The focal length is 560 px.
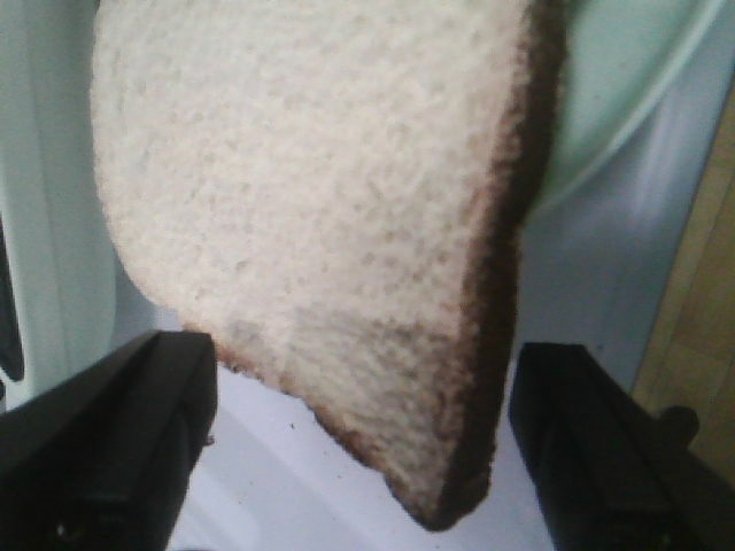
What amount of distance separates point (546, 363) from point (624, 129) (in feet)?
0.145

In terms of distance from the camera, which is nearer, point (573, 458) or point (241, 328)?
point (573, 458)

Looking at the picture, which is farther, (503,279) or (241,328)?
(241,328)

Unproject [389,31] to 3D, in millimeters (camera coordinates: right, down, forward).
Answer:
(4, -39, 101)

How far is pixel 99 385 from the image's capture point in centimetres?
8.6

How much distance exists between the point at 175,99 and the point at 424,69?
0.076m

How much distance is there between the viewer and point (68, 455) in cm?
7.4

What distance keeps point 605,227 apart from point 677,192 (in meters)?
0.015

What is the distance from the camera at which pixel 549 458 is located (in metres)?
0.093

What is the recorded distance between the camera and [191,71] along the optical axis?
0.139 m

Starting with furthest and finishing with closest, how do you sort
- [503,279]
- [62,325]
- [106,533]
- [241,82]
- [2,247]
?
[62,325] > [2,247] > [241,82] > [503,279] > [106,533]

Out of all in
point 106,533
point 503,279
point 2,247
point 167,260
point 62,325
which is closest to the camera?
point 106,533

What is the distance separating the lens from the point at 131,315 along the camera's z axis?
0.271 meters

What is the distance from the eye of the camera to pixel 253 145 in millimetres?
129

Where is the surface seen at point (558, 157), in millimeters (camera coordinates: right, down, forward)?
(36, -18, 108)

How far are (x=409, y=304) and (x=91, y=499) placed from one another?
2.30 inches

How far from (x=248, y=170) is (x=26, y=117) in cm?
11.0

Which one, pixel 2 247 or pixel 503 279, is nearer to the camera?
pixel 503 279

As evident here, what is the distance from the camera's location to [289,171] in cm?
12.2

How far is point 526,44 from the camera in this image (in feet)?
0.287

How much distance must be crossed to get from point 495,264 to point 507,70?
0.032 m

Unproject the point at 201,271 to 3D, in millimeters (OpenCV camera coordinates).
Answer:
(-44, 6, 149)

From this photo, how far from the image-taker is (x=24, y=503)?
66 mm
